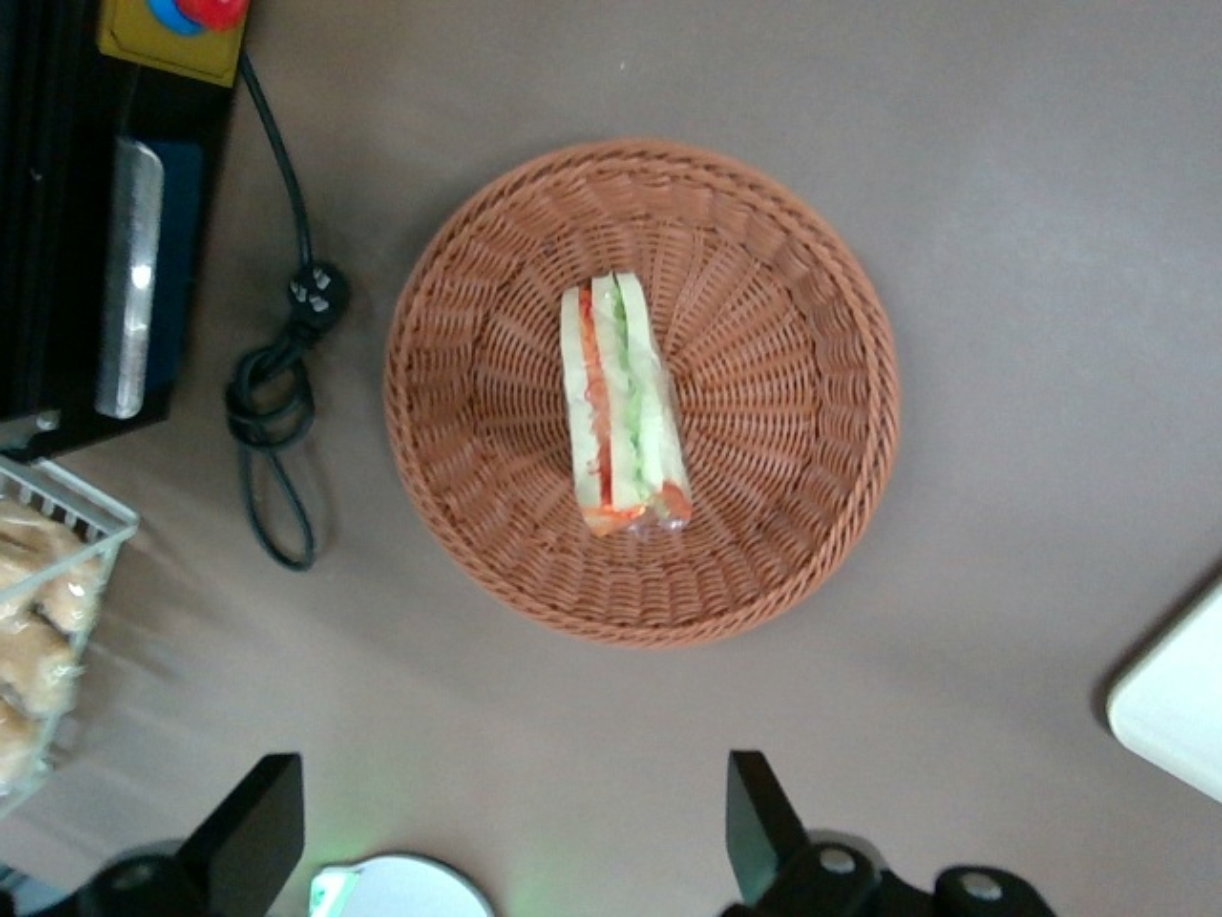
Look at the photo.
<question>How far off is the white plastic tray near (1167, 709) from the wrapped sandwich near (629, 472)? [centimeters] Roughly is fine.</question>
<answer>around 39 cm</answer>
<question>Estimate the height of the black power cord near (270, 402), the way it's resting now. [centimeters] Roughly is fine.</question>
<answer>around 3 cm</answer>
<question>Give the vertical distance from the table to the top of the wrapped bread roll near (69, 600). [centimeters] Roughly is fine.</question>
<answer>around 5 cm</answer>
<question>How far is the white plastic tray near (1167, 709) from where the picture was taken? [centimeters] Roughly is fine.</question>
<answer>around 47 cm</answer>
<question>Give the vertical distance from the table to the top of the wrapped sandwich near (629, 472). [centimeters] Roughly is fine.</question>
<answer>around 13 cm</answer>
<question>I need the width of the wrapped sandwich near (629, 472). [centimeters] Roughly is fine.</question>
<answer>around 5 cm</answer>
